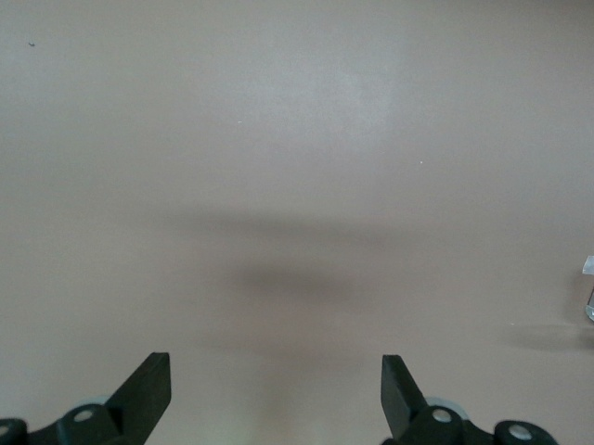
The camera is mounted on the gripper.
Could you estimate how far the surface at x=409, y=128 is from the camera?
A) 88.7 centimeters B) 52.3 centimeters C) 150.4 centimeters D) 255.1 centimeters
B
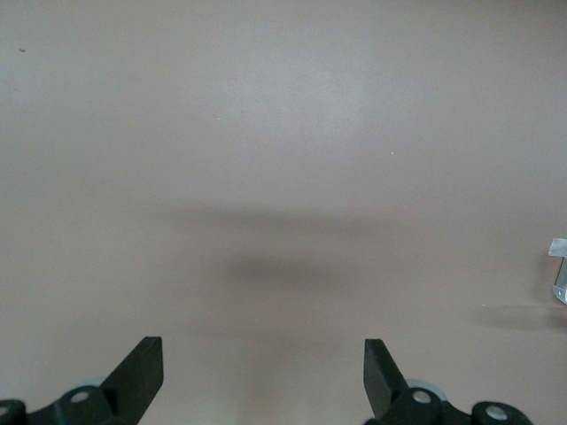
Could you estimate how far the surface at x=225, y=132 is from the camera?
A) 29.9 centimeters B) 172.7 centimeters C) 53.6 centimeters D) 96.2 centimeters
C
